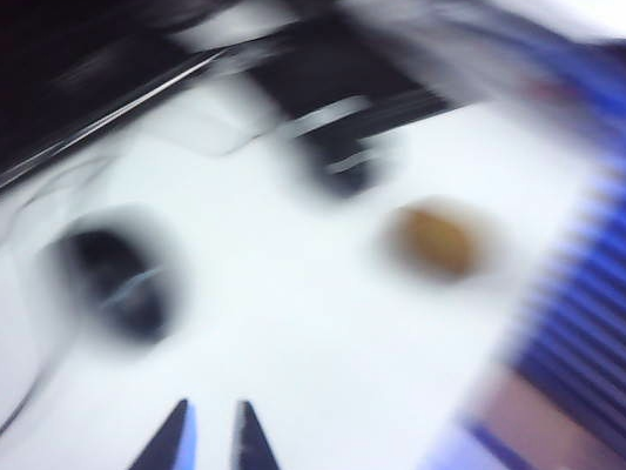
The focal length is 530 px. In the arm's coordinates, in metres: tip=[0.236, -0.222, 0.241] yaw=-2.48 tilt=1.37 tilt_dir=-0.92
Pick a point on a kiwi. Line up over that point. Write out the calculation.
Kiwi: pixel (437, 237)
Where the gripper would land: below the image
Gap right in the image ≈ 0.156 m
Gap up in the image ≈ 0.250 m
Image right, in the arm's axes = (cos(yaw), sin(yaw)) = (cos(-2.48), sin(-2.48)) = (-0.789, -0.614)
Image up, in the arm's axes = (-sin(yaw), cos(yaw)) = (0.614, -0.789)
Move = gap right × image right + gap up × image up = 0.156 × (-0.789, -0.614) + 0.250 × (0.614, -0.789) = (0.030, -0.293) m
Goal = tip + move = (0.236, -0.222) + (0.030, -0.293) = (0.266, -0.515) m
Length of the move = √(0.030² + (-0.293)²) = 0.295 m
Lined up before the move (within 0.02 m)? 0.295 ≥ 0.02, so no
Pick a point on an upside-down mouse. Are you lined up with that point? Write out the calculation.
Upside-down mouse: pixel (345, 154)
Where the gripper would land: below the image
Gap right in the image ≈ 0.088 m
Gap up in the image ≈ 0.321 m
Image right, in the arm's axes = (cos(yaw), sin(yaw)) = (cos(-2.48), sin(-2.48)) = (-0.789, -0.614)
Image up, in the arm's axes = (-sin(yaw), cos(yaw)) = (0.614, -0.789)
Move = gap right × image right + gap up × image up = 0.088 × (-0.789, -0.614) + 0.321 × (0.614, -0.789) = (0.128, -0.307) m
Goal = tip + move = (0.236, -0.222) + (0.128, -0.307) = (0.364, -0.529) m
Length of the move = √(0.128² + (-0.307)²) = 0.333 m
Lined up (within 0.02 m)? 0.333 ≥ 0.02, so no
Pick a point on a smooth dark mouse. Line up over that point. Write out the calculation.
Smooth dark mouse: pixel (116, 281)
Where the gripper would land: below the image
Gap right in the image ≈ -0.076 m
Gap up in the image ≈ 0.182 m
Image right, in the arm's axes = (cos(yaw), sin(yaw)) = (cos(-2.48), sin(-2.48)) = (-0.789, -0.614)
Image up, in the arm's axes = (-sin(yaw), cos(yaw)) = (0.614, -0.789)
Move = gap right × image right + gap up × image up = -0.076 × (-0.789, -0.614) + 0.182 × (0.614, -0.789) = (0.172, -0.097) m
Goal = tip + move = (0.236, -0.222) + (0.172, -0.097) = (0.408, -0.319) m
Length of the move = √(0.172² + (-0.097)²) = 0.197 m
Lined up before the move (within 0.02 m)? 0.197 ≥ 0.02, so no
